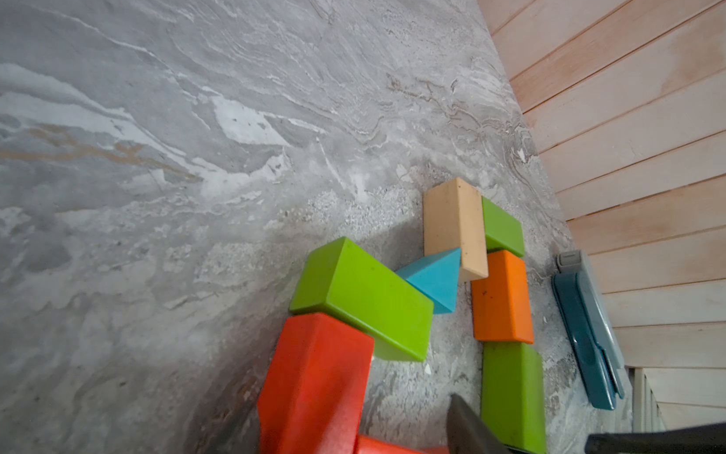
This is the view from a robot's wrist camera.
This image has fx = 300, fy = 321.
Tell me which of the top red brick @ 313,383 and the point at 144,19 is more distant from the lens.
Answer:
The point at 144,19 is the more distant one.
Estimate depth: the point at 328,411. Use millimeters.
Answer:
About 93 mm.
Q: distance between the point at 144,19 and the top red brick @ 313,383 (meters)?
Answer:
approx 0.146 m
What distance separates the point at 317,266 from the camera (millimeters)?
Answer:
Its depth is about 124 mm.
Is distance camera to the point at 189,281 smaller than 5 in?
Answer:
yes
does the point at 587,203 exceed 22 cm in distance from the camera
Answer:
yes
